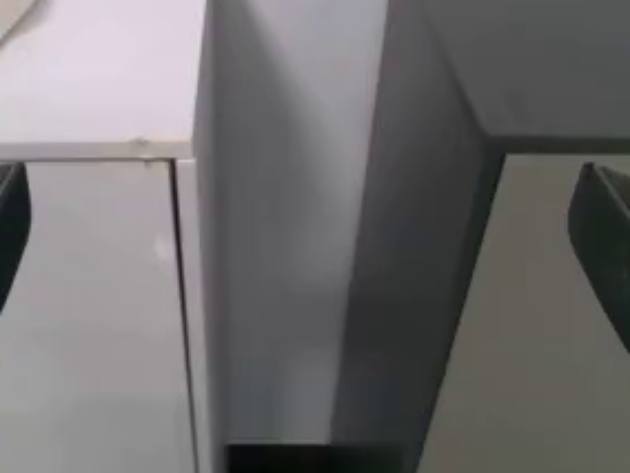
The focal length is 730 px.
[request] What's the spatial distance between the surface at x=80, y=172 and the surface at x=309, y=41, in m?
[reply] approx 0.367 m
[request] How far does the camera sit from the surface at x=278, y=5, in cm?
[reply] The surface at x=278, y=5 sits about 69.7 cm away.
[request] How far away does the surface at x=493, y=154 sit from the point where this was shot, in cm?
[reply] Approximately 46.8 cm.
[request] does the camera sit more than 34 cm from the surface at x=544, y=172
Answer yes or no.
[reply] Yes.
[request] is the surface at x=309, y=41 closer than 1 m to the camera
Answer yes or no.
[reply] Yes.
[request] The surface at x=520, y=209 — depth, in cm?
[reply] Close to 50.6 cm.
